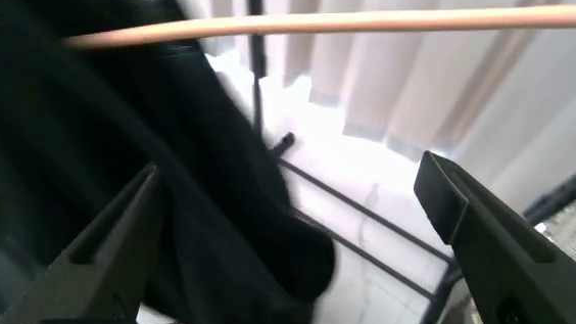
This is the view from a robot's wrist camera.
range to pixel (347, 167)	1257mm.
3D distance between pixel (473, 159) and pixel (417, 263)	371mm.
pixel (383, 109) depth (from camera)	1129mm.
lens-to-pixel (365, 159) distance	1272mm.
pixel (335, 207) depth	1178mm.
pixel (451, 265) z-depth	1059mm.
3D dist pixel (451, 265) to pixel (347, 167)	474mm.
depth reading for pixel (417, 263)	1082mm.
